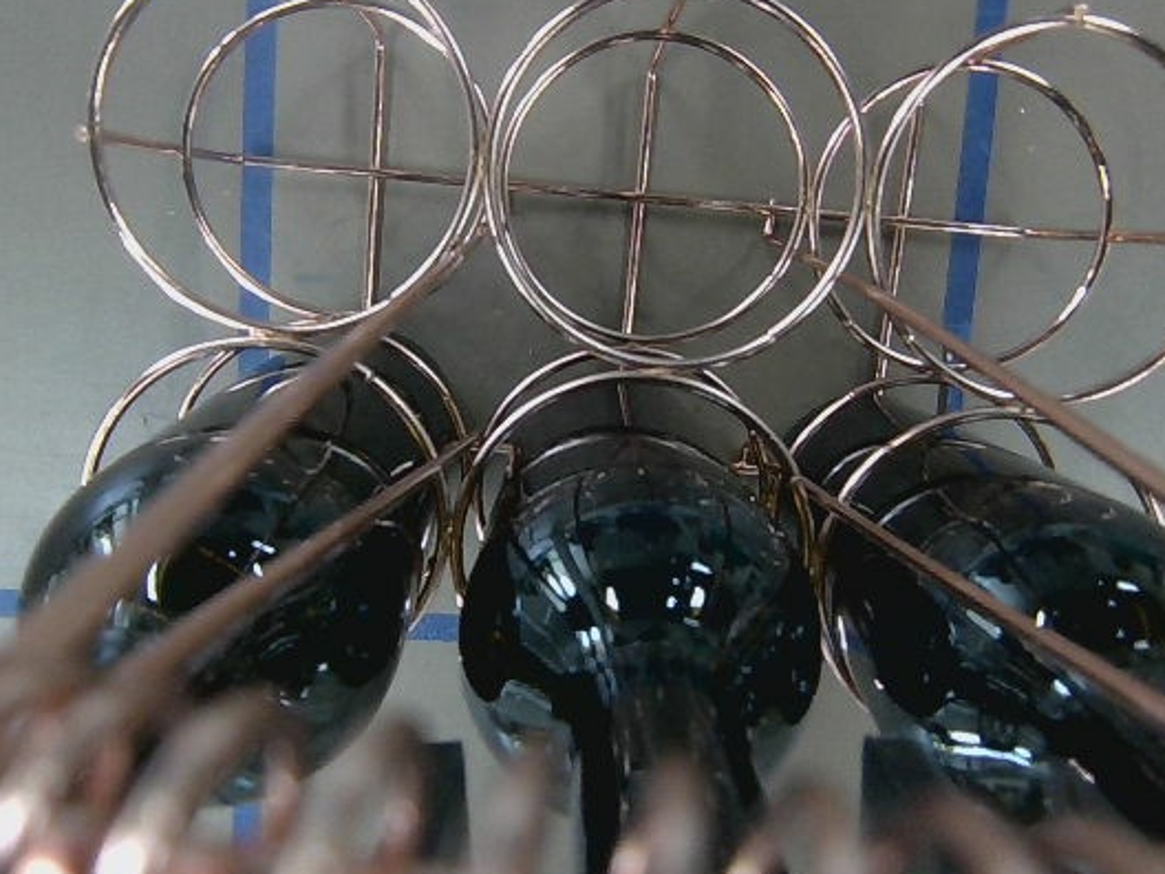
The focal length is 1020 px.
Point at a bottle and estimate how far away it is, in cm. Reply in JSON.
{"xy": [640, 623], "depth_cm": 17.0}
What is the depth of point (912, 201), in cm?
34.0
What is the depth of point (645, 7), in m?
0.328
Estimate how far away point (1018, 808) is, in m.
0.188
